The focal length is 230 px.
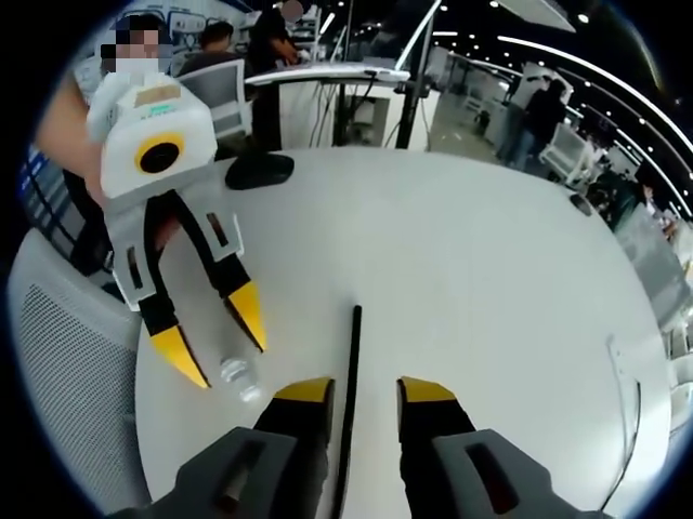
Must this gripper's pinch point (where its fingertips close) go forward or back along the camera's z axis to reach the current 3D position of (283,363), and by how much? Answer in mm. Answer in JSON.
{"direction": "forward", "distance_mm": 26}

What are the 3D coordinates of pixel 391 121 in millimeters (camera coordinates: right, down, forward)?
(268, -1134, 1486)

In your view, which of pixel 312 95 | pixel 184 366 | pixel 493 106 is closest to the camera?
pixel 184 366

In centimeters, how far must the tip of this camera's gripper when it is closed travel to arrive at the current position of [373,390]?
3.4

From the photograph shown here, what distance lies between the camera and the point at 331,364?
15.5cm

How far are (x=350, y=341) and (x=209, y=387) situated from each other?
118 millimetres

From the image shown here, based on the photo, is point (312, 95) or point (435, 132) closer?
point (312, 95)

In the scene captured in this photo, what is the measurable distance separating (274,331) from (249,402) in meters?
0.060

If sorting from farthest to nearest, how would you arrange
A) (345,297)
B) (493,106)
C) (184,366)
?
(493,106), (345,297), (184,366)

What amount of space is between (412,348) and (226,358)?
14.5cm

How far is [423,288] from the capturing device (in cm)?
20.4

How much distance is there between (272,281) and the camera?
7.58 inches

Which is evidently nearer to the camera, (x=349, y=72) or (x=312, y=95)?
(x=349, y=72)

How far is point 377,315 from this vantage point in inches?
7.23

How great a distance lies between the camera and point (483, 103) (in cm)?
270.4

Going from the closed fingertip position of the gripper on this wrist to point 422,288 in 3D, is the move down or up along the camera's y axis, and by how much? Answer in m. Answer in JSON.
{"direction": "up", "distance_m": 0.044}

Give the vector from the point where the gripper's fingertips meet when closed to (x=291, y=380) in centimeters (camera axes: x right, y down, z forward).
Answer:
(-5.0, 1.7, 2.0)

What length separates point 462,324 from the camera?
184 mm

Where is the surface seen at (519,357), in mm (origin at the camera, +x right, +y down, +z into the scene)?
(154, 84, 166)

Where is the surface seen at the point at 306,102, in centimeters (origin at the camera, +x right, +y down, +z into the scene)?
(-32.7, -110.3, 119.5)

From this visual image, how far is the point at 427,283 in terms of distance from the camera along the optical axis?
20.8cm

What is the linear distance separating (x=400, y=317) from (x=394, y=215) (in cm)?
12.9

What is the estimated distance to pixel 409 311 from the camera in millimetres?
188

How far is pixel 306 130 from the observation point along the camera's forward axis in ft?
4.467

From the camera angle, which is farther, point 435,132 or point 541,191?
point 435,132

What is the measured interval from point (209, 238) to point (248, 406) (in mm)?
118

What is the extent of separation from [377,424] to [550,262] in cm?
32.5
